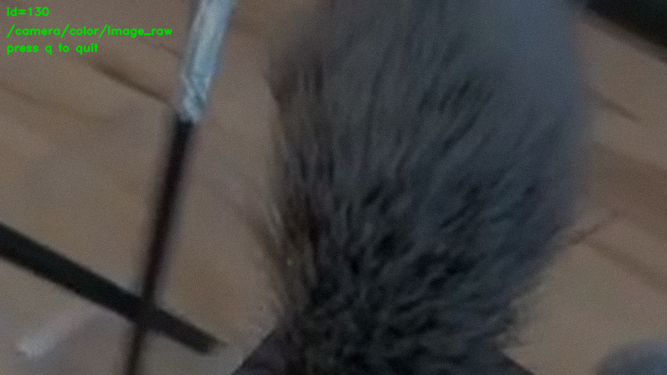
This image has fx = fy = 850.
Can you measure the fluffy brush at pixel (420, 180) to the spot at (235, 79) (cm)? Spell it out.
Twenty-three centimetres
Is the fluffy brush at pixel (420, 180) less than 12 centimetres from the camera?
Yes
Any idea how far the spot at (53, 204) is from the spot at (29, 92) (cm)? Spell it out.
Four centimetres
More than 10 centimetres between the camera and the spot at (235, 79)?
Yes
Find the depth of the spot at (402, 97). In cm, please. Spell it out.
Seven centimetres
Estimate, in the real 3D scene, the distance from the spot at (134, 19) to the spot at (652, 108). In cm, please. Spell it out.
Twenty centimetres
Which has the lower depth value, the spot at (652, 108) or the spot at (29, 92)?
The spot at (29, 92)
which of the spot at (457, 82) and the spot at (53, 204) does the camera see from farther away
The spot at (53, 204)
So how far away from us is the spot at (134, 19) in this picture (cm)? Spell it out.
Thirty centimetres
